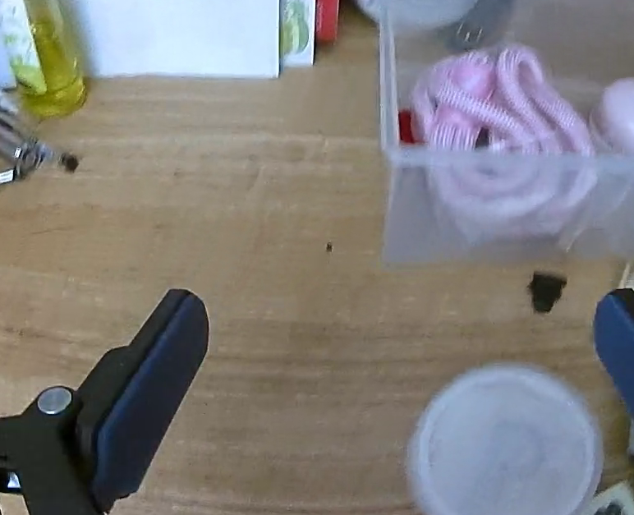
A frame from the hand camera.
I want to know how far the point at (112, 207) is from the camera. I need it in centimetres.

23.4 centimeters

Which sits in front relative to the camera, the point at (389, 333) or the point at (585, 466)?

the point at (585, 466)

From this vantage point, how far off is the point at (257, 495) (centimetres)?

16.6 centimeters

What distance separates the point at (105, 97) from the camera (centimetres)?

28.0 centimeters

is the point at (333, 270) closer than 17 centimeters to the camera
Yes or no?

no

